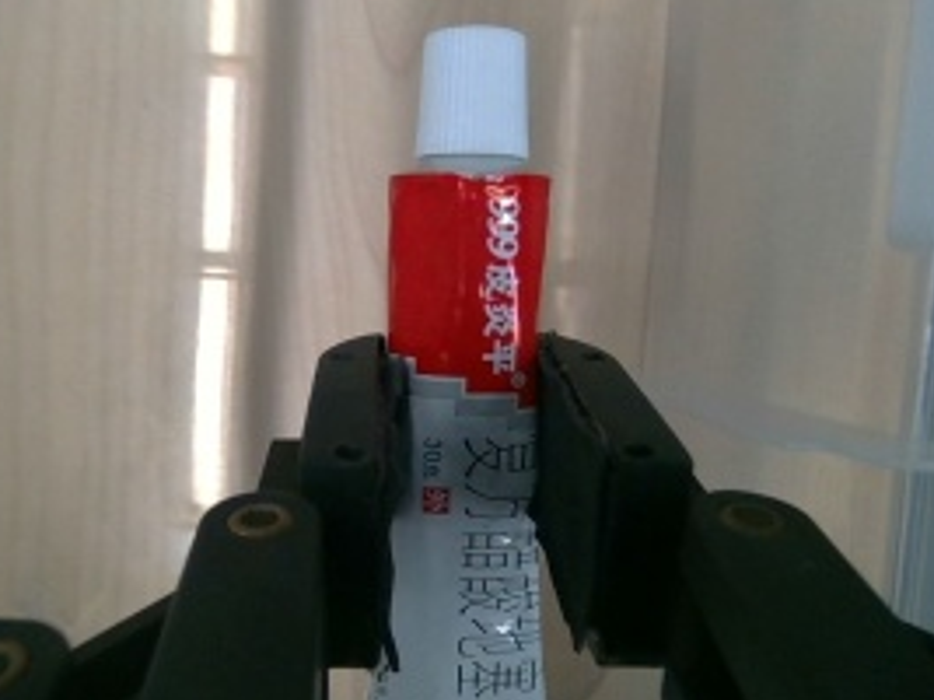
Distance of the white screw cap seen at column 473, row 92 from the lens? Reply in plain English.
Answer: Approximately 92 millimeters.
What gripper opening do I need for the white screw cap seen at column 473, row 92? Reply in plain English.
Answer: About 13 millimeters, judging by the image.
